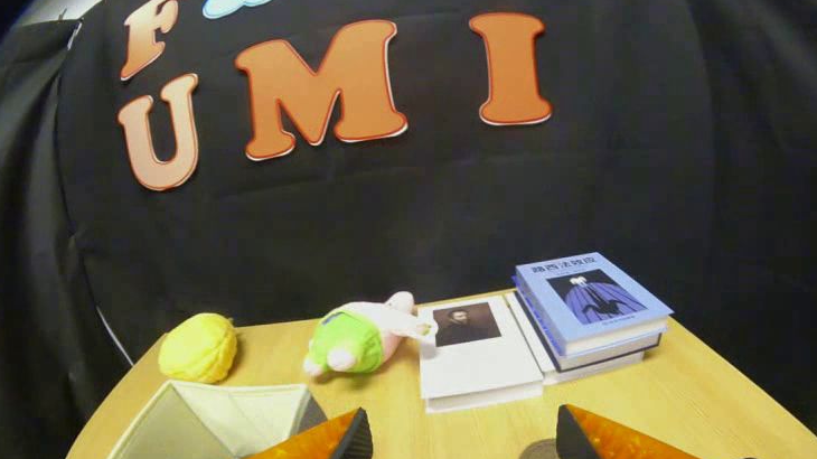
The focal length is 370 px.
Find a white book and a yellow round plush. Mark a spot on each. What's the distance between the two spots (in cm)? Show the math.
White book: pixel (479, 368), depth ≈ 47.2 cm
Yellow round plush: pixel (200, 344), depth ≈ 49.5 cm
Gap across the image ≈ 46.7 cm
Depth gap = 49.5 − 47.2 = 2.3 cm
Distance = √(gap across the image² + depth gap²) = √(46.7² + 2.3²) = 46.8 cm
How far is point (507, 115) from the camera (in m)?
0.72
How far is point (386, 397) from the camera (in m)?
0.48
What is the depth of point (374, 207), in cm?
75.3
